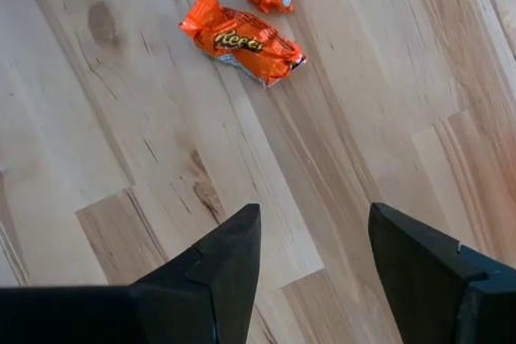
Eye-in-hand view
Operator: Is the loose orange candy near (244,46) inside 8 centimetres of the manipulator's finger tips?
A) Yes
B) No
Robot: B
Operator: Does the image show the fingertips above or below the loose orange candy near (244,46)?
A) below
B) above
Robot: A
